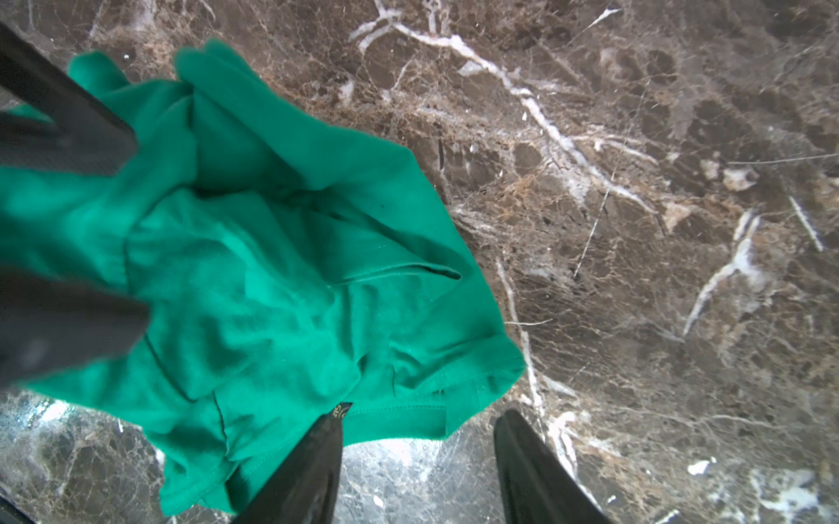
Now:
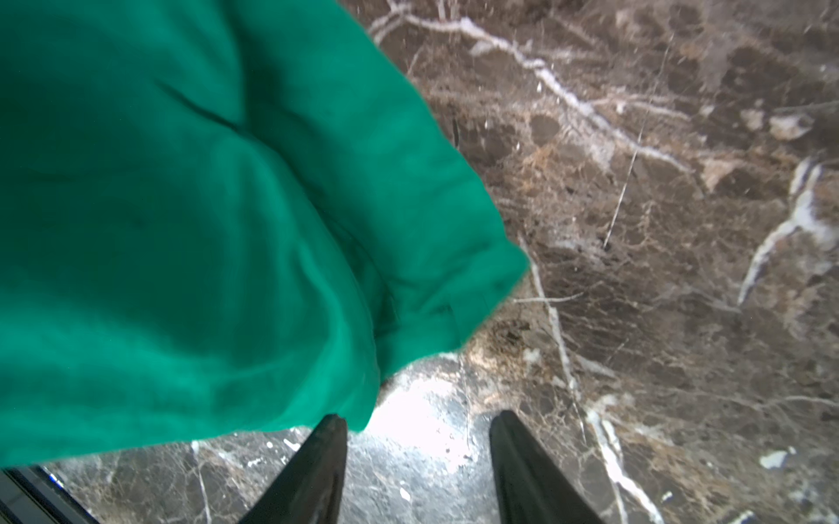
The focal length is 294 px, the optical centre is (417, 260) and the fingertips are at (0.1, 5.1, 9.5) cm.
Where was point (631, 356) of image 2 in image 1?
[590, 377]
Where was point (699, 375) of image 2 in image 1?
[646, 396]
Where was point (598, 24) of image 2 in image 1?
[583, 59]
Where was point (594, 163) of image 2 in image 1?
[570, 197]
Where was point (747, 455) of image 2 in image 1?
[678, 464]
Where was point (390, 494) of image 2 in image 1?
[363, 501]
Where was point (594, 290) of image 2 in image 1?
[562, 317]
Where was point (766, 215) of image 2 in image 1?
[713, 257]
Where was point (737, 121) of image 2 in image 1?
[697, 169]
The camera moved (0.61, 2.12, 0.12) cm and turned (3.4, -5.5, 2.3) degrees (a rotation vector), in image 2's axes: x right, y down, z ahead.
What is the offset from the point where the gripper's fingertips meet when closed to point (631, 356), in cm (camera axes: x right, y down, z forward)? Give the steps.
Match in image 1: (590, 377)
Lens distortion: small
Corrected for the turn = (590, 377) rotated by (-3.4, 5.5, -2.3) degrees = (641, 398)
Parallax in y = 398 - 356 = 42 px
Pixels from centre = 398 - 260 = 138 px
Depth = (focal length × move down - pixels from centre × move ahead) / parallax = (294 × 2.12 - 138 × 0.12) / 42 = (623.28 - 16.56) / 42 = 606.72 / 42 = 14.4 cm
Right of the camera ≈ 10.5 cm
Down from the camera ≈ 4.4 cm
From the fingertips = (right, down, depth) - fingertips = (10.5, 4.4, 14.4) - (0.1, 5.1, 9.5) = (10.4, -0.7, 4.9) cm
If I closed now, would that point be between the fingertips? no
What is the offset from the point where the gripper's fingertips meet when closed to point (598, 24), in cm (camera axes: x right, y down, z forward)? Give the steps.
Match in image 1: (583, 59)
Lens distortion: small
Corrected for the turn = (583, 59) rotated by (-3.4, 5.5, -2.3) degrees = (607, 66)
Parallax in y = 66 - 24 = 42 px
Pixels from centre = 66 - 260 = -194 px
Depth = (focal length × move down - pixels from centre × move ahead) / parallax = (294 × 2.12 - (-194) × 0.12) / 42 = (623.28 - (-23.28)) / 42 = 646.56 / 42 = 15.4 cm
Right of the camera ≈ 9.5 cm
Down from the camera ≈ -11.6 cm
From the fingertips = (right, down, depth) - fingertips = (9.5, -11.6, 15.4) - (0.1, 5.1, 9.5) = (9.4, -16.7, 5.9) cm
If I closed now, would that point be between the fingertips? no
